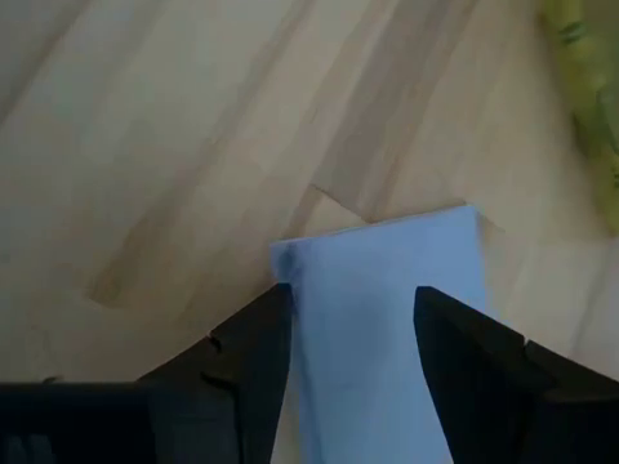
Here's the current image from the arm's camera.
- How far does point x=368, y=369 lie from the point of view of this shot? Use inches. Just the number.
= 5.0
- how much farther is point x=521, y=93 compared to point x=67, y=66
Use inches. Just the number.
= 2.6
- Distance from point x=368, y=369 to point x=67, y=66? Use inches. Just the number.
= 4.5
